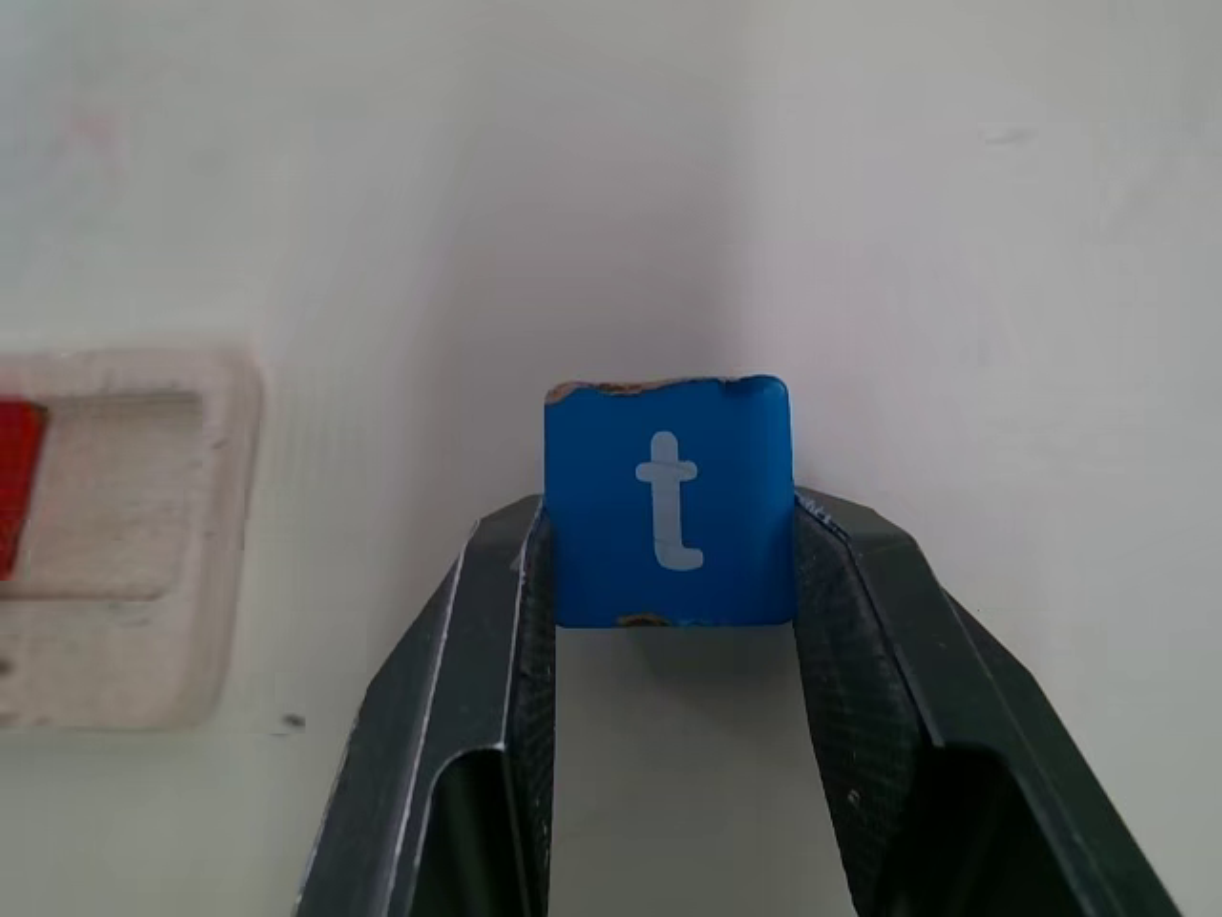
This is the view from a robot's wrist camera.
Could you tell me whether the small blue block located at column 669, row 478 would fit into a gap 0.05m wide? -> Yep.
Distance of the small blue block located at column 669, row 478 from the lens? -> Around 3.7in.
